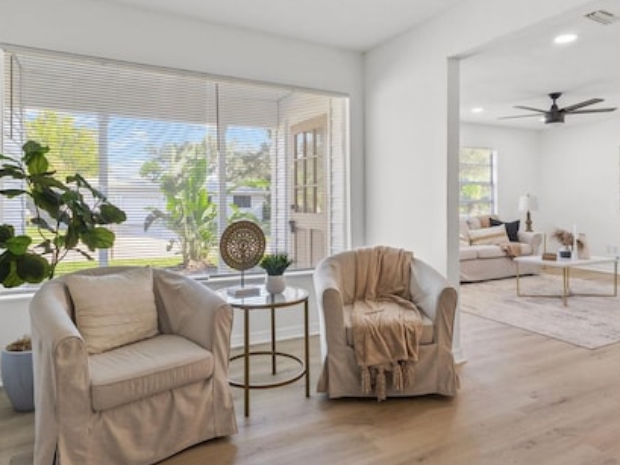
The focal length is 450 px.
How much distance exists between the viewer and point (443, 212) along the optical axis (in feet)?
10.5

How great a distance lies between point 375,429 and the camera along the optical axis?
7.75 ft

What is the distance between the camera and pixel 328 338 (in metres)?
2.64

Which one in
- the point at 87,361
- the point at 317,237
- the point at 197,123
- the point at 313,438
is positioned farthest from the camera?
the point at 317,237

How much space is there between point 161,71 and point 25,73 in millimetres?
851

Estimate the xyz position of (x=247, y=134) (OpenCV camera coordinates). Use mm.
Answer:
(-510, -813, 3661)

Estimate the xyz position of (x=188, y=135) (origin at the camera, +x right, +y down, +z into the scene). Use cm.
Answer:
(-93, -75, 342)

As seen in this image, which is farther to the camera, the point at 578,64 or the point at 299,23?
the point at 578,64

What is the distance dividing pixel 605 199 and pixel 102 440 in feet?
25.9

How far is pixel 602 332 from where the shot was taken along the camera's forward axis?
3.97 meters

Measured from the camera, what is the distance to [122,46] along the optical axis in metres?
3.08

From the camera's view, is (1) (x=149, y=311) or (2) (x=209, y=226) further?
(2) (x=209, y=226)

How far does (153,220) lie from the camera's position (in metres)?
3.33

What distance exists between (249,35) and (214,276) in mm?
1924

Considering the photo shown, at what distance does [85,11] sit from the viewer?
2.95m

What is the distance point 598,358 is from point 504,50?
260 centimetres

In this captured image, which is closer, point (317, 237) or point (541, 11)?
point (541, 11)

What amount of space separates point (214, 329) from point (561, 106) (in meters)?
6.01

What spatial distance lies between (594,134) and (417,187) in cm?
558

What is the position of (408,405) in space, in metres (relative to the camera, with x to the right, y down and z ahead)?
(0.56, 0.97, 2.63)

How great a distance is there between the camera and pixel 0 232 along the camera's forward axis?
2.18 m

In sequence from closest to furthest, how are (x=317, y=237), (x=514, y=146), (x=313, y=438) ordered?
(x=313, y=438)
(x=317, y=237)
(x=514, y=146)

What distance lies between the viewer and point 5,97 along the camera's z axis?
2.83 m
